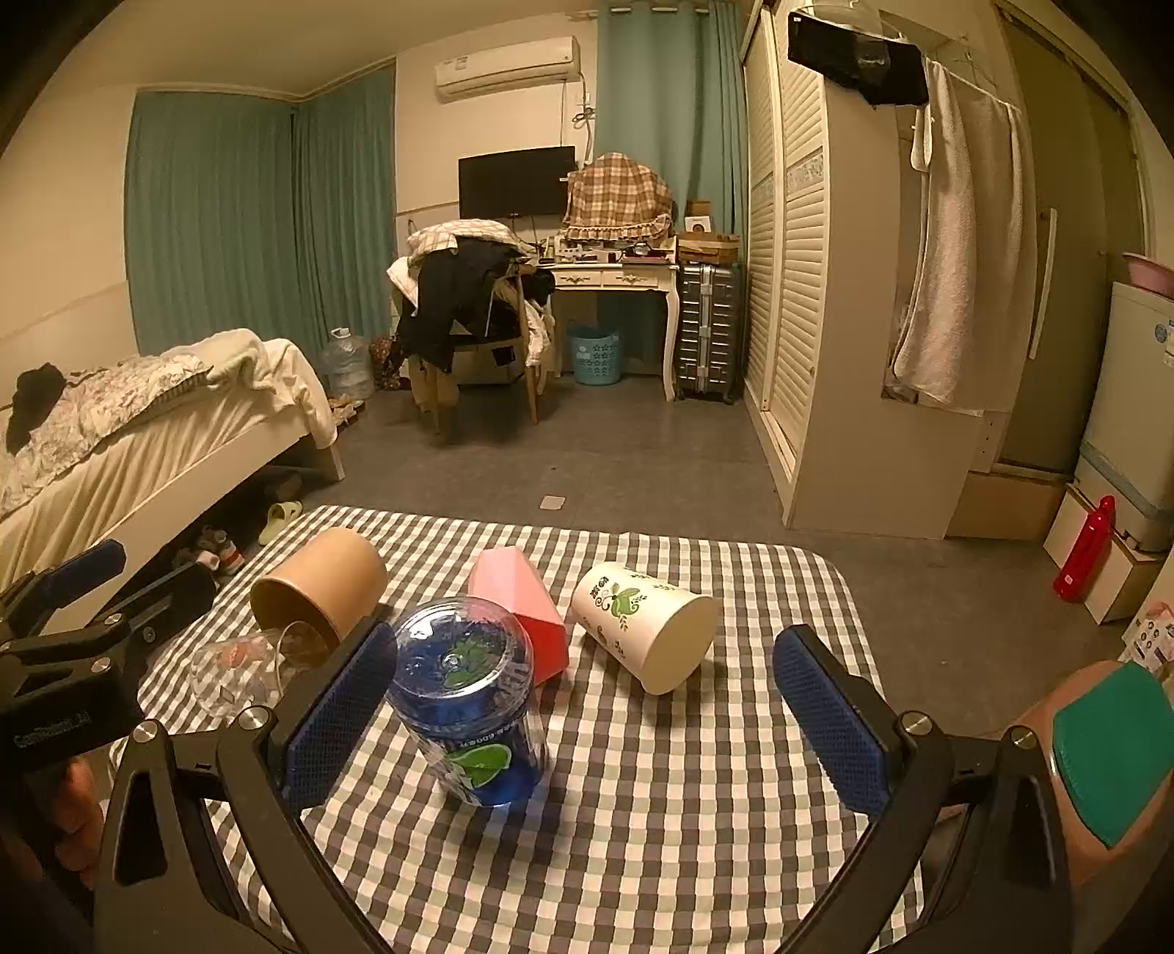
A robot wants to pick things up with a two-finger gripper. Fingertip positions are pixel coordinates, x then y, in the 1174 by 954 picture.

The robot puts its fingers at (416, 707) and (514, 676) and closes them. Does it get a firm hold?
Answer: No

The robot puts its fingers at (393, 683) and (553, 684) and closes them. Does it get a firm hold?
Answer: Yes

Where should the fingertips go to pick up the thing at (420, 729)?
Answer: [[376, 715], [554, 664]]

